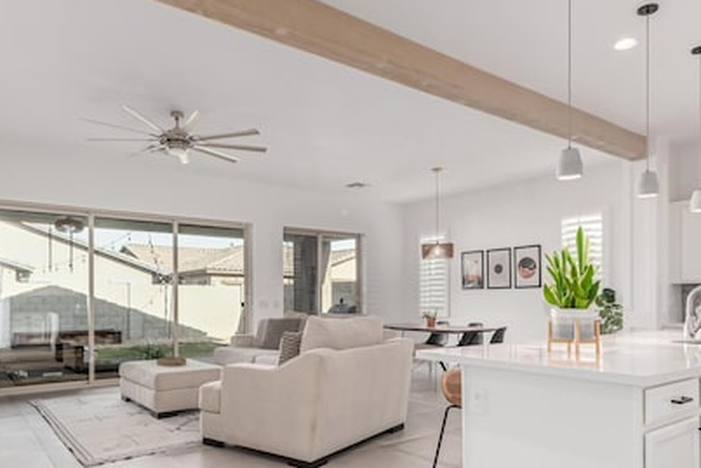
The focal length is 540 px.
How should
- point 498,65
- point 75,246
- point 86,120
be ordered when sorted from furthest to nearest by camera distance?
point 75,246 → point 86,120 → point 498,65

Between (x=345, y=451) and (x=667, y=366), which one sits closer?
(x=667, y=366)

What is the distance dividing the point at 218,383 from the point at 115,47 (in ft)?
8.27

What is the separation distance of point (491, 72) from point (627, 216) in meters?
3.43

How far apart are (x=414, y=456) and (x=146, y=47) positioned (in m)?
3.44

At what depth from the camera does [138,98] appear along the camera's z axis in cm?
474

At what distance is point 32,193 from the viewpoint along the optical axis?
622cm

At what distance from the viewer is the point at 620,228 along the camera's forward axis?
23.1 feet

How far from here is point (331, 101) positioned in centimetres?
500

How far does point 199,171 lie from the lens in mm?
7417

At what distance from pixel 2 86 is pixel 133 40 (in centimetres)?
153

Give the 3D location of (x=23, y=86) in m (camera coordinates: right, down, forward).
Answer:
(-2.70, -1.20, 4.42)

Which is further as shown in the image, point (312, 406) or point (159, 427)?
point (159, 427)

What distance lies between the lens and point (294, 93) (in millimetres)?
4768

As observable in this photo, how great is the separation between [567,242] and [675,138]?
1.90 meters

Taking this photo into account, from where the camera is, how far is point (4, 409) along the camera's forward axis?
5.17 meters

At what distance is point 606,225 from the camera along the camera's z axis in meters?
7.22

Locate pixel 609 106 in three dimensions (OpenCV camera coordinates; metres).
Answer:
(2.42, -1.17, 5.30)

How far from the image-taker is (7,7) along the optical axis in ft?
10.8

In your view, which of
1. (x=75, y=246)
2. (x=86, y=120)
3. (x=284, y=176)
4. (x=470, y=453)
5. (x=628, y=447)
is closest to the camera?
(x=628, y=447)

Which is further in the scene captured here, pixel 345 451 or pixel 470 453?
pixel 345 451

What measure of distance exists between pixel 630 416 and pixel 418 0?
2544 millimetres

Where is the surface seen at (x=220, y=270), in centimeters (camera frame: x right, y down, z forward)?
(-196, 56, 790)
